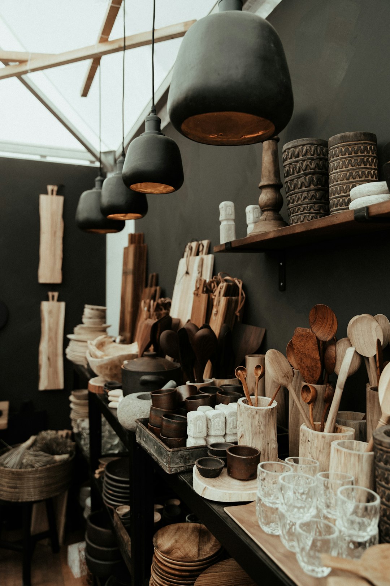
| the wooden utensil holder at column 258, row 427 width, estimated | 10 cm |
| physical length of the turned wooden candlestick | 30 cm |
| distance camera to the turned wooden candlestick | 199 cm |
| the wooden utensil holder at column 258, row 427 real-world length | 17 cm |
